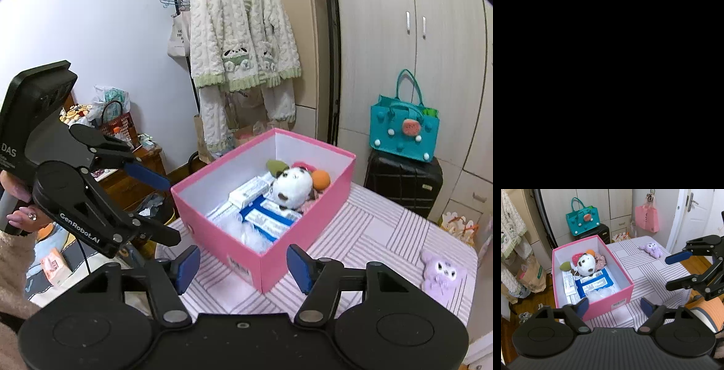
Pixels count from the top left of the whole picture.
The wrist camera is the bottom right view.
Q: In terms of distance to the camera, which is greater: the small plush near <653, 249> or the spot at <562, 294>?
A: The small plush near <653, 249>.
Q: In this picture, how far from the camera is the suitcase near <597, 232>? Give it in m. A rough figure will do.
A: About 0.94 m.
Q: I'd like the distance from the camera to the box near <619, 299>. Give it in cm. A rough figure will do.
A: About 28 cm.
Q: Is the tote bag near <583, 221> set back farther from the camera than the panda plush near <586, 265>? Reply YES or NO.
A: YES.
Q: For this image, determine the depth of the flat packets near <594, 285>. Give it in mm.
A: About 370 mm.
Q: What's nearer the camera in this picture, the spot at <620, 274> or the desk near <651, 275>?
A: The spot at <620, 274>.
